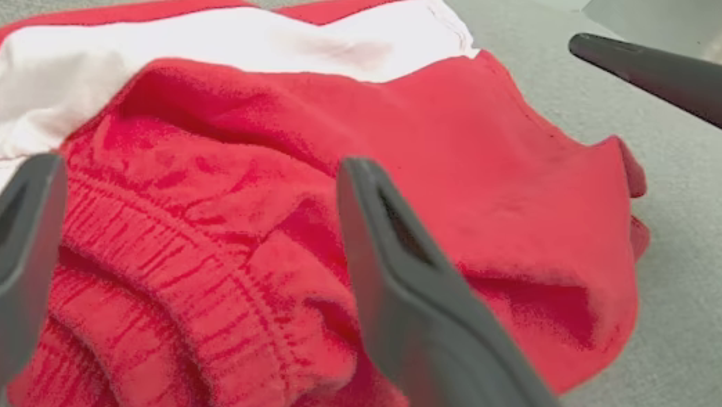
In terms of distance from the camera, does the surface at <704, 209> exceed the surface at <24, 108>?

Yes.

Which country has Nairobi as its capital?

Kenya

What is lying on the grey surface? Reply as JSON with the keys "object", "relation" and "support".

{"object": "red and white fabric", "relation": "on", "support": "grey surface"}

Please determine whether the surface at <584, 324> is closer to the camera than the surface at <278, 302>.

No.

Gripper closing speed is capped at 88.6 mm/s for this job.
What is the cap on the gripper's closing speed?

88.6 mm/s

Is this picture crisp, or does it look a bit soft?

It looks a bit soft, with smeared fine detail and blocky edges on the colours.

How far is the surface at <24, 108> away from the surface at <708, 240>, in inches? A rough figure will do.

Around 15 in.

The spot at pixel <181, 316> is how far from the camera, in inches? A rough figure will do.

Around 5 in.

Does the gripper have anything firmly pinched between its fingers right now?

No, its fingers are open over the fabric, and nothing looks firmly pinched.

